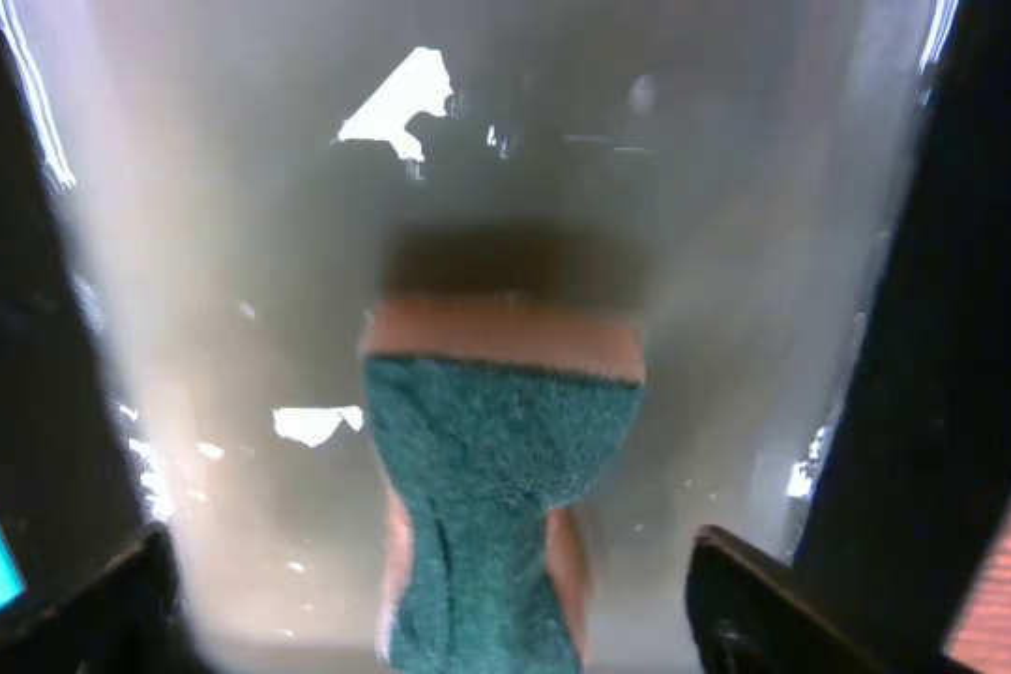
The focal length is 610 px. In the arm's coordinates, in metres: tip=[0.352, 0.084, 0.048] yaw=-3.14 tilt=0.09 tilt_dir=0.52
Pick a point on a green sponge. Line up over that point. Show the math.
Green sponge: at (498, 433)
Going straight down, the gripper lands at: (439, 450)
Error right in the image ≈ 0.011 m
Error up in the image ≈ 0.006 m
Image right, in the arm's axes = (cos(yaw), sin(yaw)) = (cos(-3.14), sin(-3.14)) = (-1.000, -0.002)
Image up, in the arm's axes = (-sin(yaw), cos(yaw)) = (0.002, -1.000)
Move = error right * image right + error up * image up = 0.011 * (-1.000, -0.002) + 0.006 * (0.002, -1.000) = (-0.011, -0.006) m
New position = tip + move = (0.352, 0.084) + (-0.011, -0.006) = (0.341, 0.078) m
Length of the move = sqrt((-0.011)^2 + (-0.006)^2) = 0.013 m
Already lined up (within 0.02 m)? 0.013 < 0.02, so yes
